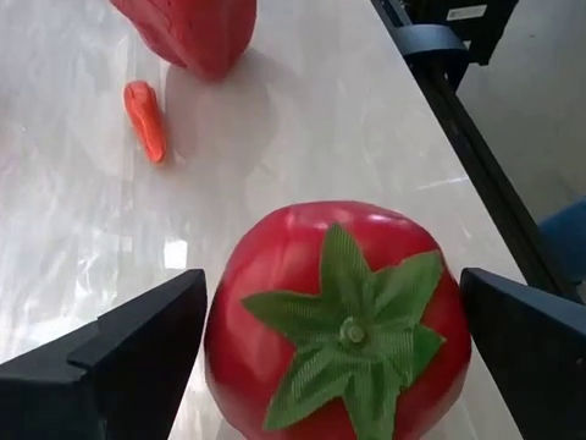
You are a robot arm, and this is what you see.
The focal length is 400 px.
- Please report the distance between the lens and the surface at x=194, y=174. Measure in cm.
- 18.1 cm
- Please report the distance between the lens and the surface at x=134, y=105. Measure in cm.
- 18.9 cm
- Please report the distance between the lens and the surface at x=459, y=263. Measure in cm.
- 15.4 cm
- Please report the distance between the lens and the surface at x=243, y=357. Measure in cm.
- 8.0 cm
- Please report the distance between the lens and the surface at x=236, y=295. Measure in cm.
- 8.4 cm
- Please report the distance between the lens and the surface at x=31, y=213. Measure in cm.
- 17.2 cm
